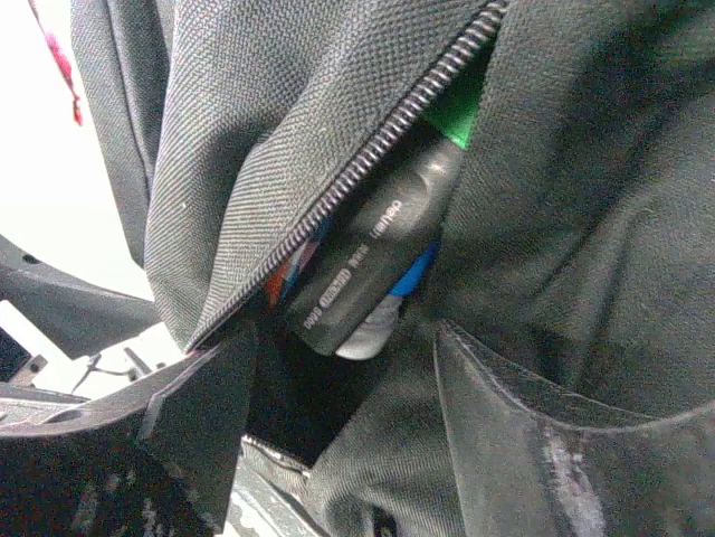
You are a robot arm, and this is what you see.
Input: How far back from the lens is point <326, 262>?
Options: 0.125 m | 0.031 m | 0.063 m
Output: 0.125 m
Input: How far back from the lens is the open zip at <369, 157>?
Options: 0.093 m | 0.169 m
Output: 0.093 m
Input: How far back from the lens is point <311, 263>?
Options: 0.128 m | 0.071 m
Output: 0.128 m
Input: How far back from the lens is point <615, 131>?
Options: 0.199 m | 0.095 m
Output: 0.095 m
Input: How far back from the lens is point <303, 47>?
Options: 0.098 m | 0.059 m
Output: 0.098 m
